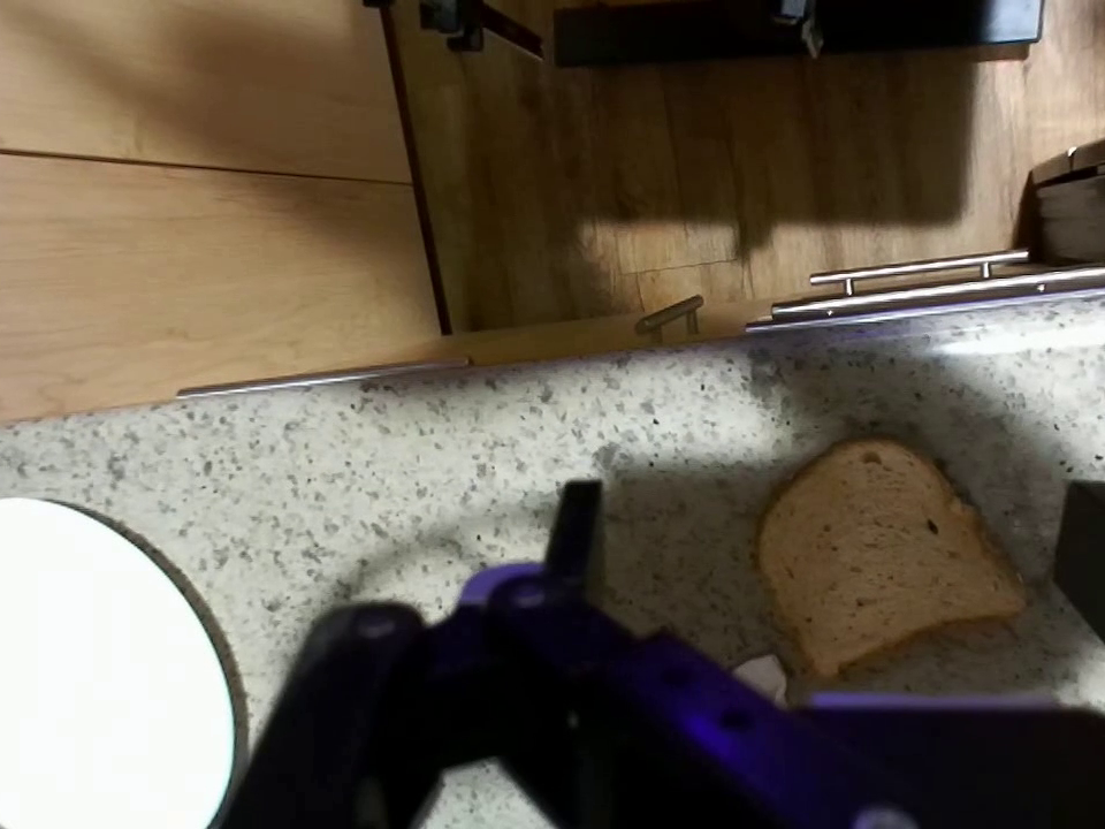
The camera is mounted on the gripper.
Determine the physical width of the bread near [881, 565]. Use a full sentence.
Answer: The span of the bread near [881, 565] from edge to edge is 0.092 m.
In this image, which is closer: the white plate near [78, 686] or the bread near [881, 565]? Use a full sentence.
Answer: Between the white plate near [78, 686] and the bread near [881, 565], the one closer to the camera is the bread.
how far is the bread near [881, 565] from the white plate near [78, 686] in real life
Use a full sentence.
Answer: The white plate near [78, 686] and the bread near [881, 565] are 0.448 m apart.
